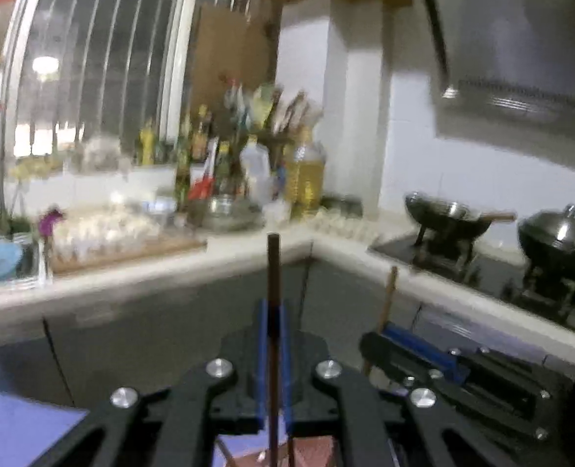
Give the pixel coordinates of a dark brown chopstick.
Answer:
(273,273)

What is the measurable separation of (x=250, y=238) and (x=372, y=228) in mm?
432

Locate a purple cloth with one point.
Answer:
(2, 445)

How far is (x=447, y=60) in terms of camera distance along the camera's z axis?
82.5cm

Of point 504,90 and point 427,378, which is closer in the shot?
point 427,378

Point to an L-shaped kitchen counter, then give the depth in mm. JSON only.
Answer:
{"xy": [218, 263], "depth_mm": 689}

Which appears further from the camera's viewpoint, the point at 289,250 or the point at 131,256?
the point at 289,250

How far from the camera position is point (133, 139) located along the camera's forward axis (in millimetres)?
1054

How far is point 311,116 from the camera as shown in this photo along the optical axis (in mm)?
1182

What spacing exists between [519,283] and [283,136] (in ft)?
3.268

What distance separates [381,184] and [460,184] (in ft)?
1.186

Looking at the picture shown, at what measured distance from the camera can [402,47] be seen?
1.093m

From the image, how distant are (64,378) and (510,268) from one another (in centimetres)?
127.1

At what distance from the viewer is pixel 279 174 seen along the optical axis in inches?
44.16

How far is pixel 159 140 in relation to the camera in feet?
3.471

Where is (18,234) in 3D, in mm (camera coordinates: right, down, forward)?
(-761, -2, 610)

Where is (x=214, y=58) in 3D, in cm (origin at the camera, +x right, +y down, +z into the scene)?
(-30.9, -76.7, 113.7)

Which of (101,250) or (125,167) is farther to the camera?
(125,167)

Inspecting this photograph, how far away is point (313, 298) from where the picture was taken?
948 millimetres

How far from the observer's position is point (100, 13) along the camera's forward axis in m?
0.842
